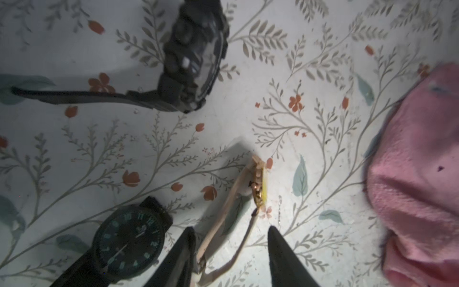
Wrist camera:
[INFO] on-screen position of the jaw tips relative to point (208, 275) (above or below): above
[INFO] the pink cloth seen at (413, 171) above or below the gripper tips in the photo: above
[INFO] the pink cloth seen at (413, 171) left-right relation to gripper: right
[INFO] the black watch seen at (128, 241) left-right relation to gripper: left
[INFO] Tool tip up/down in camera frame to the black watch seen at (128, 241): down
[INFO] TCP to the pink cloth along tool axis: 5 cm
